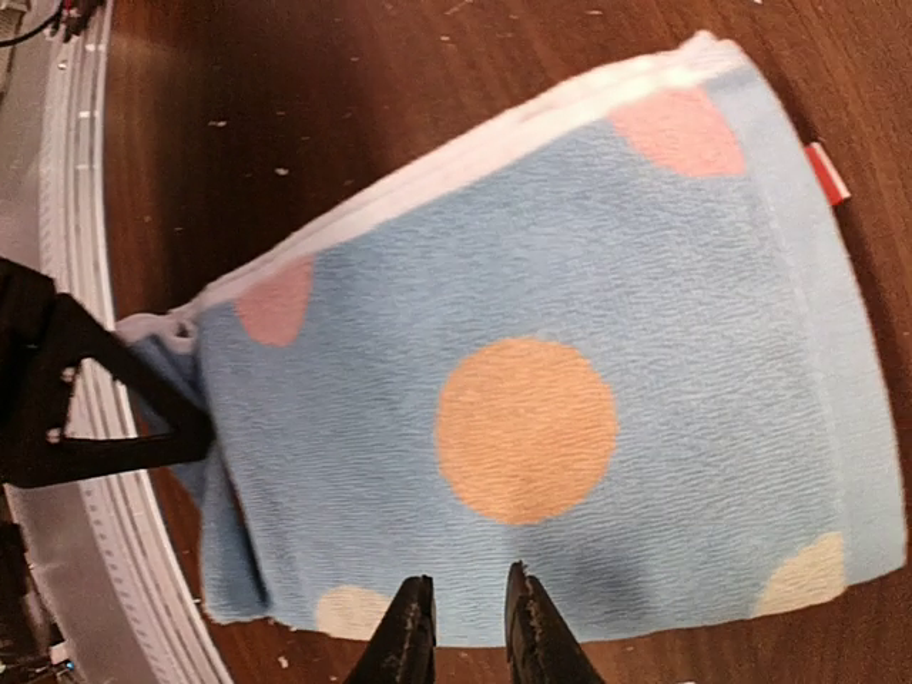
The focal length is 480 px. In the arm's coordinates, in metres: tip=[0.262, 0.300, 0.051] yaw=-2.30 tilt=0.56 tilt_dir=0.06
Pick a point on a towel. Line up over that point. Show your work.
Towel: at (574, 348)
Where the gripper would land: (511, 549)
Offset right in the picture ≈ 0.015 m
Offset up in the picture ≈ 0.051 m
Picture right, in the arm's axes = (cos(yaw), sin(yaw)) = (cos(-2.30), sin(-2.30)) = (-0.666, -0.746)
Picture up, in the arm's axes = (-sin(yaw), cos(yaw)) = (0.746, -0.666)
Move = offset right × picture right + offset up × picture up = 0.015 × (-0.666, -0.746) + 0.051 × (0.746, -0.666) = (0.028, -0.045) m
Goal = tip + move = (0.262, 0.300) + (0.028, -0.045) = (0.290, 0.255) m
Distance to move = √(0.028² + (-0.045)²) = 0.053 m
Lined up before moving (within 0.02 m)? 0.053 ≥ 0.02, so no
